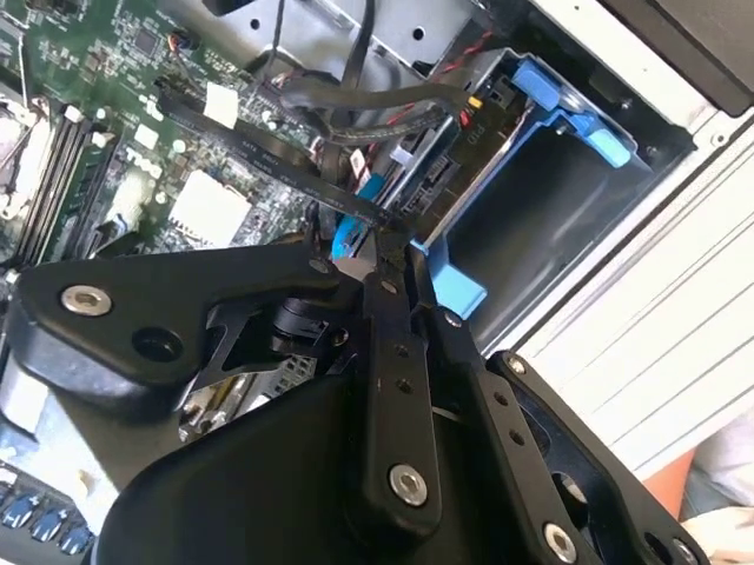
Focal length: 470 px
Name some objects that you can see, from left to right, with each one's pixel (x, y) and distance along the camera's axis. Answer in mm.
- green circuit board: [103, 59]; 290 mm
- black cable: [271, 58]; 286 mm
- black cable: [298, 92]; 128 mm
- blue connector: [351, 230]; 222 mm

